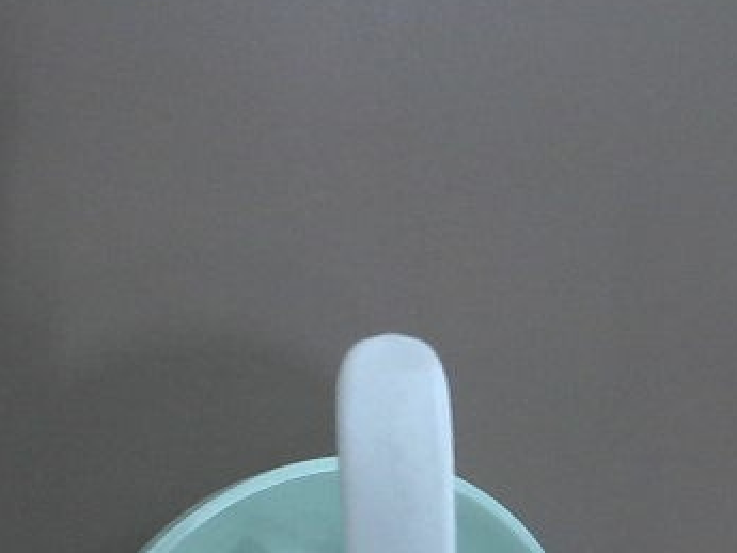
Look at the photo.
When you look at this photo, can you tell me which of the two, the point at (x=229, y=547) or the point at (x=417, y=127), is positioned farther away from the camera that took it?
The point at (x=417, y=127)
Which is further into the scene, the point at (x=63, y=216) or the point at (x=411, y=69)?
The point at (x=411, y=69)
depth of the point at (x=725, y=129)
339 mm
